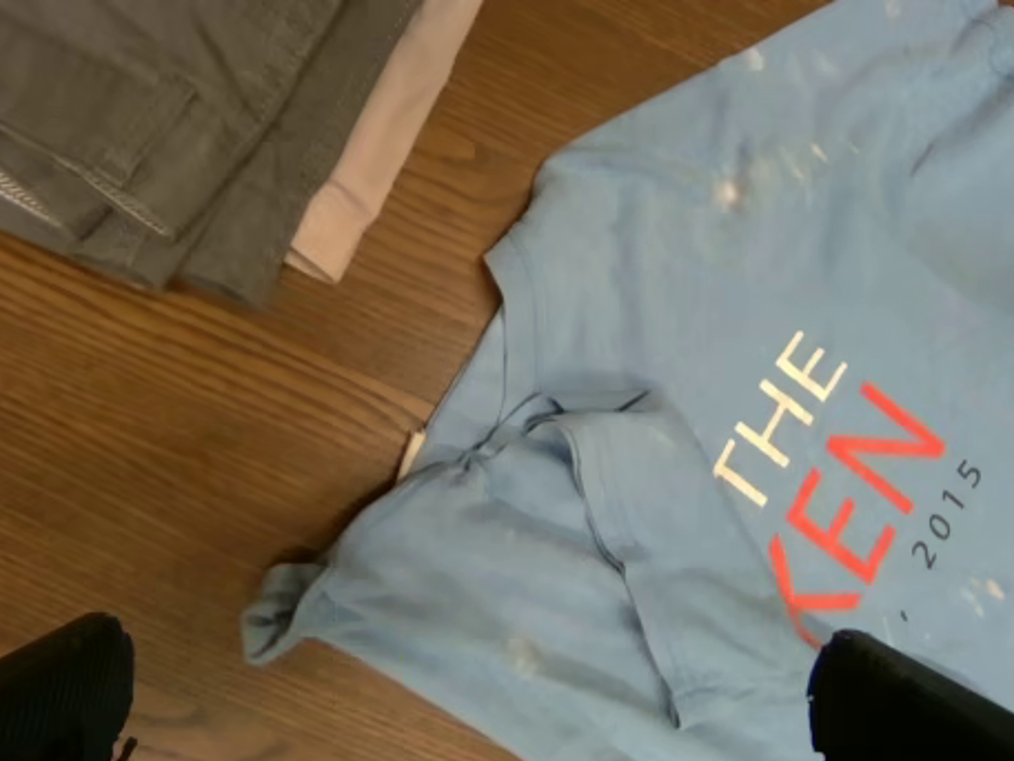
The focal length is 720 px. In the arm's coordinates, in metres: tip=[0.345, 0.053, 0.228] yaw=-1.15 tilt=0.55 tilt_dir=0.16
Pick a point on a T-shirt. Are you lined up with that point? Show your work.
T-shirt: pixel (793, 431)
Spot straight below the gripper: (394, 513)
Gap right in the picture ~ 0.197 m
Gap up in the picture ~ 0.040 m
Picture right, in the arm's axes = (cos(yaw), sin(yaw)) = (cos(-1.15), sin(-1.15)) = (0.408, -0.913)
Picture up, in the arm's axes = (-sin(yaw), cos(yaw)) = (0.913, 0.408)
Move = gap right * picture right + gap up * picture up = 0.197 * (0.408, -0.913) + 0.040 * (0.913, 0.408) = (0.117, -0.164) m
Goal = tip + move = (0.345, 0.053) + (0.117, -0.164) = (0.462, -0.111) m
Length of the move = sqrt(0.117**2 + (-0.164)**2) = 0.201 m
Lined up (within 0.02 m)? 0.201 >= 0.02, so no
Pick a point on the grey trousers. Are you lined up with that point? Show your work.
Grey trousers: pixel (116, 125)
Spot straight below the gripper: (394, 513)
Gap right in the picture ~ -0.101 m
Gap up in the picture ~ 0.139 m
Picture right, in the arm's axes = (cos(yaw), sin(yaw)) = (cos(-1.15), sin(-1.15)) = (0.408, -0.913)
Picture up, in the arm's axes = (-sin(yaw), cos(yaw)) = (0.913, 0.408)
Move = gap right * picture right + gap up * picture up = -0.101 * (0.408, -0.913) + 0.139 * (0.913, 0.408) = (0.086, 0.149) m
Goal = tip + move = (0.345, 0.053) + (0.086, 0.149) = (0.431, 0.202) m
Length of the move = sqrt(0.086**2 + 0.149**2) = 0.172 m
Lined up (within 0.02 m)? 0.172 >= 0.02, so no
